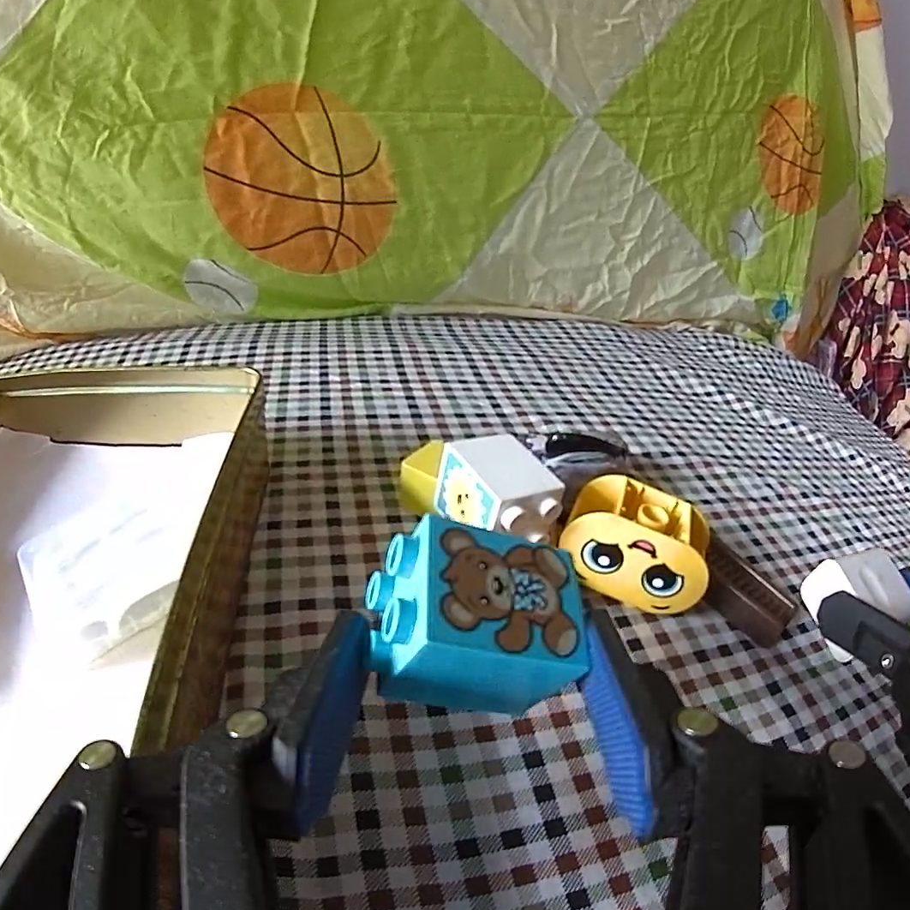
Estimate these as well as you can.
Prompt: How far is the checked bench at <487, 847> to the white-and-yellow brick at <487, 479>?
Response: about 121 mm

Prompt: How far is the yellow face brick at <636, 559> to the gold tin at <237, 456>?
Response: about 158 mm

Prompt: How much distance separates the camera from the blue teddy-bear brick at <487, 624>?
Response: about 99 mm

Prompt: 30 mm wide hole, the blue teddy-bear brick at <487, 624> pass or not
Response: no

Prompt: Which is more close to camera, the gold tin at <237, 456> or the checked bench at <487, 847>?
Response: the checked bench

